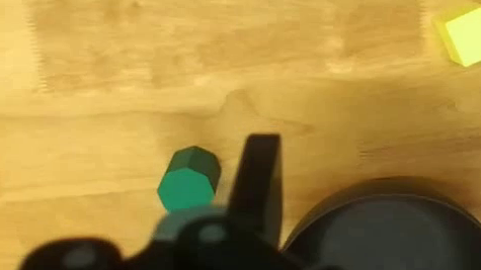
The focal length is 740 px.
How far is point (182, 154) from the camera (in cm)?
53.9
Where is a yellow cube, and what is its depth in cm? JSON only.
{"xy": [472, 35], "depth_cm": 50.2}
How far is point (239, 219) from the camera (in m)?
0.122
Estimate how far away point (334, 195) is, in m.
0.537
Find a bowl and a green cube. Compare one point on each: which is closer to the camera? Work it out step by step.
Bowl: pixel (416, 254), depth ~ 57.6 cm
Green cube: pixel (188, 180), depth ~ 51.3 cm
Compare the depths: 51.3 < 57.6
Closer: green cube
